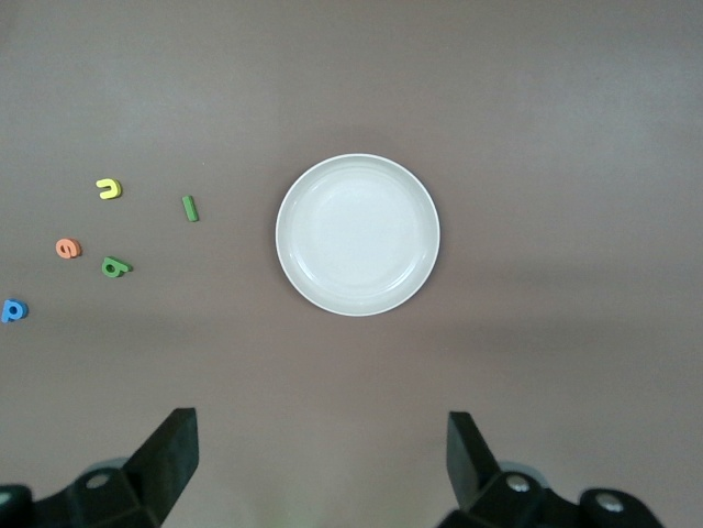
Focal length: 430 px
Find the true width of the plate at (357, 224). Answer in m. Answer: 0.197 m
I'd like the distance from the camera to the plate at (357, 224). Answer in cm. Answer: 53.3 cm
